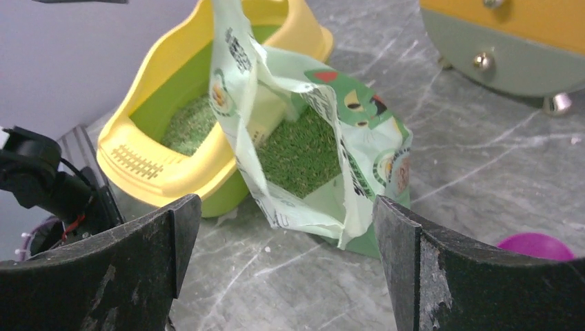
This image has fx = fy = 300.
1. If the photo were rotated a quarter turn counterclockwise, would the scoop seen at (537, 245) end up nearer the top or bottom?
top
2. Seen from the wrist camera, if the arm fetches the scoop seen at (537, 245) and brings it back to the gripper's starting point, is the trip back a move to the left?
yes
